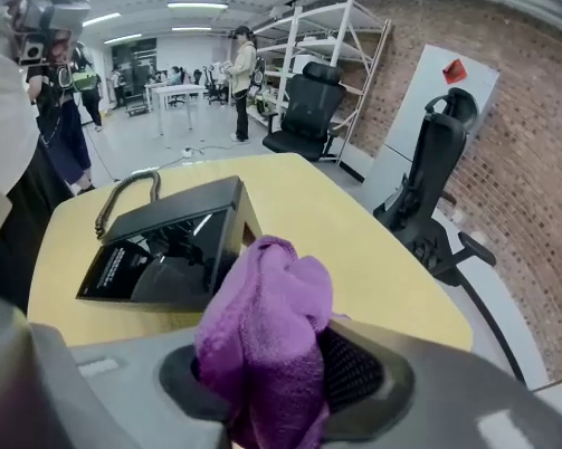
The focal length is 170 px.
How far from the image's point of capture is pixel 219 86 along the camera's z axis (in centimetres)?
381.5

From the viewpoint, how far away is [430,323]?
172mm

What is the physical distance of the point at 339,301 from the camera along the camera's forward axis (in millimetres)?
186

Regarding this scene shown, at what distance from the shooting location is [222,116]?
313.8 cm

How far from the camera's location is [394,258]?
24.8 cm

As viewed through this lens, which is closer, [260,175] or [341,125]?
[260,175]

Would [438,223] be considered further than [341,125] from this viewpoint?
No

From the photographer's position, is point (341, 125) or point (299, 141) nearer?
point (299, 141)

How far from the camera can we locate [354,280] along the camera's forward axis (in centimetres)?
20.9

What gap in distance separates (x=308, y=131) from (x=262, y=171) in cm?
140.8

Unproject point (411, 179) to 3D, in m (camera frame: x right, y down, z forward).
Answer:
(0.700, -0.254, 0.757)

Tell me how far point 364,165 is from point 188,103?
2.761m

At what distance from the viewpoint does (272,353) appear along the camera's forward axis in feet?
0.190

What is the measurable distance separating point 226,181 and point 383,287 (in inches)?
9.55

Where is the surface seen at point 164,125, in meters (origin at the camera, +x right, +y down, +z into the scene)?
(-1.552, -1.341, 1.847)

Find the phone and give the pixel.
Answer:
[167, 249]

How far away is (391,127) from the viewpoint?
1023 mm

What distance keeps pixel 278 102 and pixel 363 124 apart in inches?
49.34
